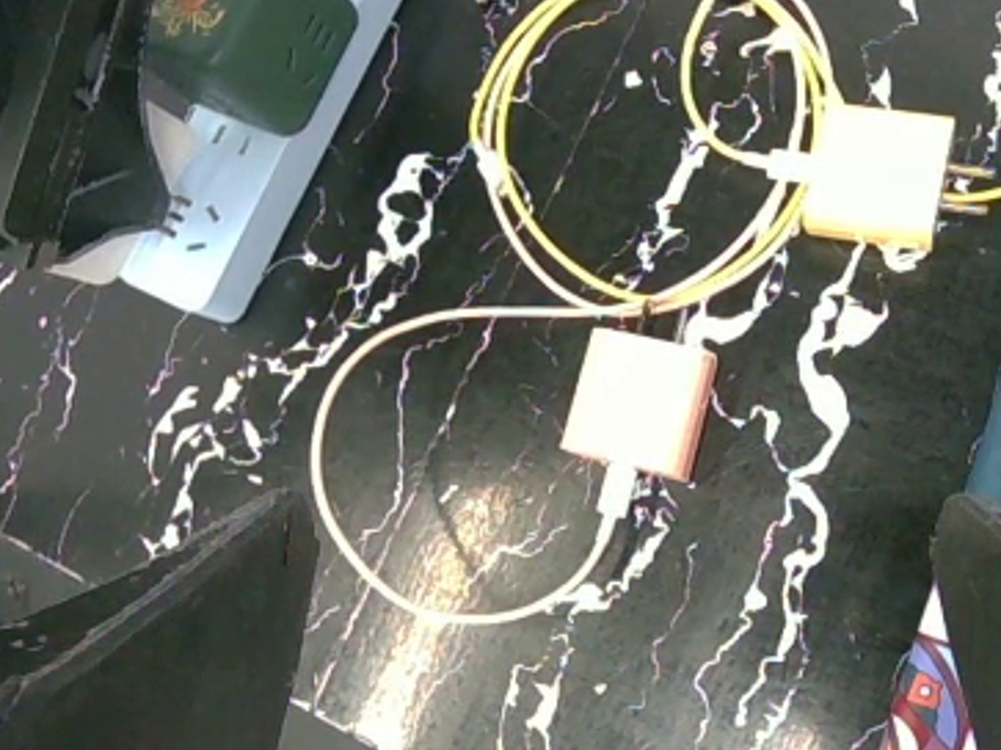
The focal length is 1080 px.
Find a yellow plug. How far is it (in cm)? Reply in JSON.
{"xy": [878, 169], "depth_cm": 34.5}
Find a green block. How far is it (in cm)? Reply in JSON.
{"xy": [252, 26], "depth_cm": 34.6}
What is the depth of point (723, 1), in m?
0.400
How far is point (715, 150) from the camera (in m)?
0.389
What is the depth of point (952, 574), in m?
0.140
